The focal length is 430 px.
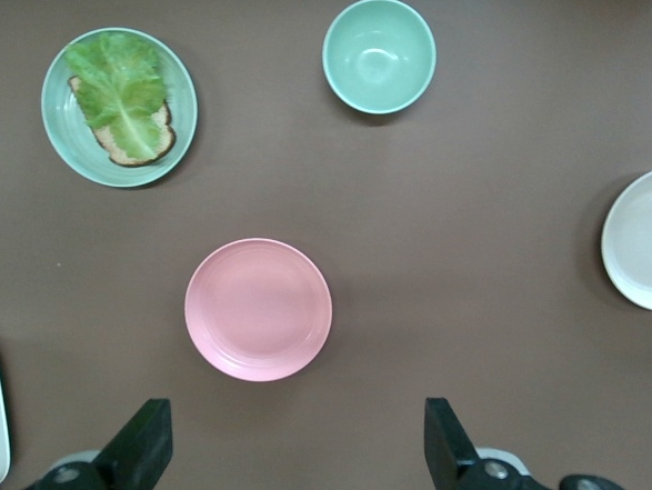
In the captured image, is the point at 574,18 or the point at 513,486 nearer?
the point at 513,486

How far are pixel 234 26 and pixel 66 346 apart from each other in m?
0.504

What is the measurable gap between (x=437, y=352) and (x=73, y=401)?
0.531m

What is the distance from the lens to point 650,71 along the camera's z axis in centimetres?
56.1

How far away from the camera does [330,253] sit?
0.595 meters

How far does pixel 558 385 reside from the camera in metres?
0.612

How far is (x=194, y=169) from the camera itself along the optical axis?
0.583 metres

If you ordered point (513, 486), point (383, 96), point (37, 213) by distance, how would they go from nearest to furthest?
point (513, 486), point (383, 96), point (37, 213)

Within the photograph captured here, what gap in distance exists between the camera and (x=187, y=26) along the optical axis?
0.562m

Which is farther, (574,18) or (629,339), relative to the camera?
(629,339)

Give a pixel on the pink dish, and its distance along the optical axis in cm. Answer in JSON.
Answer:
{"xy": [258, 309], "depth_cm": 60.3}

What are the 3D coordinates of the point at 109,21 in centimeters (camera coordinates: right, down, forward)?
(-28.6, -29.4, 56.3)

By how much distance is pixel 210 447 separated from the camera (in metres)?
0.629

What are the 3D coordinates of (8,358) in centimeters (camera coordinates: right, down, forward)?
(-45.8, 16.4, 61.6)

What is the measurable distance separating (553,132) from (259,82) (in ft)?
1.308

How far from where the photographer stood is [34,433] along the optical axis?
2.063 ft

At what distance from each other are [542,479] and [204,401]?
508 millimetres

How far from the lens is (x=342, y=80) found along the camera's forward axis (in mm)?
547

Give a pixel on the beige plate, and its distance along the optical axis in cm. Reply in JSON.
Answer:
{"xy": [645, 238], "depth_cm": 57.4}
